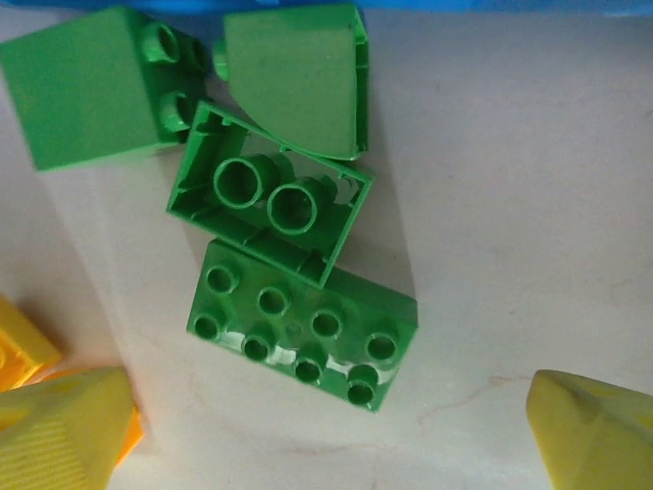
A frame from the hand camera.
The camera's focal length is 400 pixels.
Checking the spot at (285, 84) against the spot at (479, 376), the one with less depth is the spot at (285, 84).
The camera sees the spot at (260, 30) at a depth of 84 mm.
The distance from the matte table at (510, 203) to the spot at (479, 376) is 56 mm.
